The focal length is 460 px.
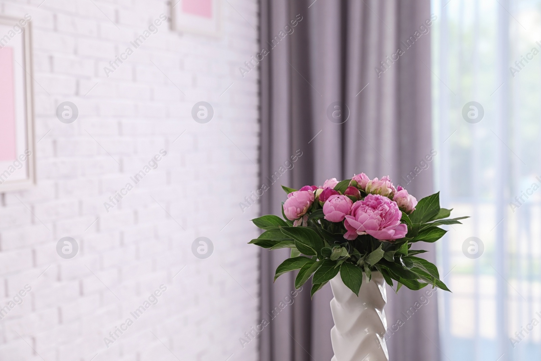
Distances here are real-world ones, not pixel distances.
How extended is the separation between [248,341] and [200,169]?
0.96m

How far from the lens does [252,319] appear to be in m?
2.43

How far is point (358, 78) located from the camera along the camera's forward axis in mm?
2172

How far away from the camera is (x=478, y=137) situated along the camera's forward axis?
2012mm

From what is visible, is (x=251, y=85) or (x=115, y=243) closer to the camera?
(x=115, y=243)

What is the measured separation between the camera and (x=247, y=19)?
91.2 inches

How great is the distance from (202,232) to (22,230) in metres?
0.83

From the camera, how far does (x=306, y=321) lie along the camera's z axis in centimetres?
236

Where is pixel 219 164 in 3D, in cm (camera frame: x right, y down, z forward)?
(-24, -7, 219)

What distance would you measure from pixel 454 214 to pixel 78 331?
1.60m

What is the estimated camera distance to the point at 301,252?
95cm

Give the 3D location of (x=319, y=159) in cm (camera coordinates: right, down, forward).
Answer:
(24, -10, 225)

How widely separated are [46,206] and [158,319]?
2.24ft

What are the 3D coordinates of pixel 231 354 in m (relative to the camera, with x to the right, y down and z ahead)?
(-0.19, 0.85, 2.27)

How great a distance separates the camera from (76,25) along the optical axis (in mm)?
1521

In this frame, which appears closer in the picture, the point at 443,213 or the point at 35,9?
the point at 443,213

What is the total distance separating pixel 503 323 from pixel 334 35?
149 cm

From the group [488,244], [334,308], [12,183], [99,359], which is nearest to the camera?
[334,308]

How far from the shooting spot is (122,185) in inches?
67.4

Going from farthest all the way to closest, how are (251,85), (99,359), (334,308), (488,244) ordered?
(251,85), (488,244), (99,359), (334,308)

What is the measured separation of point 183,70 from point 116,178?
57cm

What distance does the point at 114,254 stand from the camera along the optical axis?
1.69 meters

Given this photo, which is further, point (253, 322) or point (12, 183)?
point (253, 322)
